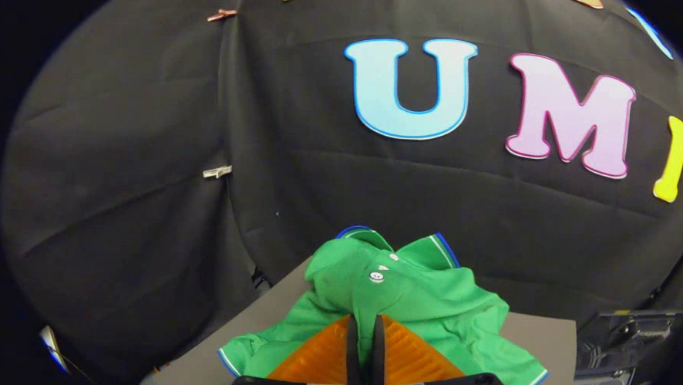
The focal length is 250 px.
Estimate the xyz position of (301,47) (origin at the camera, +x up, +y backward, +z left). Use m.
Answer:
(0.507, -0.644, 0.133)

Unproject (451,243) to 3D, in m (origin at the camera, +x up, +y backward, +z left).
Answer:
(-0.163, -0.655, -0.310)

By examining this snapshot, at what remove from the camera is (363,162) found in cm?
69.9

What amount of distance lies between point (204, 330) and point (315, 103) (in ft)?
3.798

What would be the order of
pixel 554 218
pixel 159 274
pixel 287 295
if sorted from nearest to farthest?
pixel 287 295
pixel 554 218
pixel 159 274

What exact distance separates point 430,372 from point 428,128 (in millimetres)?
602

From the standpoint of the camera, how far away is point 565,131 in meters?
0.401

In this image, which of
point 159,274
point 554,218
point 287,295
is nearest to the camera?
point 287,295

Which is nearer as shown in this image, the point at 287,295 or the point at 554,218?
the point at 287,295

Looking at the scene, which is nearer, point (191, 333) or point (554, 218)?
point (554, 218)

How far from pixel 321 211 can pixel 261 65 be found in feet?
2.015

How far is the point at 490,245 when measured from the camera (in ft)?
1.962

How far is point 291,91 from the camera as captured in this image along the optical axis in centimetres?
72.1

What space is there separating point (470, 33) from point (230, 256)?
120.6 centimetres

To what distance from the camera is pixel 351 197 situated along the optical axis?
0.758 metres

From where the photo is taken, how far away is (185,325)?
2.566 ft

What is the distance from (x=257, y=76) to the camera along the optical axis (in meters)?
0.757

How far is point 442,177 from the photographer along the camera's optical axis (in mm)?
608

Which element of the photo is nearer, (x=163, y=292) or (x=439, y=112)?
(x=439, y=112)

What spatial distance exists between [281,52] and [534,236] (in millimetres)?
977

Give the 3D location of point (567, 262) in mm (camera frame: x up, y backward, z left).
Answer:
(-217, -479, -645)

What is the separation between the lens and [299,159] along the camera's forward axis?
80.1 centimetres

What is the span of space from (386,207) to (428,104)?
34.6 centimetres
